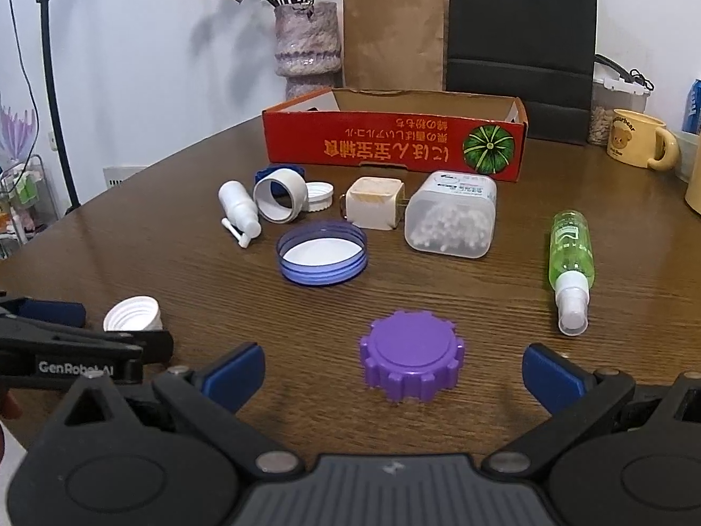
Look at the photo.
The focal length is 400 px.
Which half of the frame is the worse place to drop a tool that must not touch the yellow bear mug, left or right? right
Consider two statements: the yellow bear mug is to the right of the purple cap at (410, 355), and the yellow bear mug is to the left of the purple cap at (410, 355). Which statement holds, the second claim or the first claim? the first claim
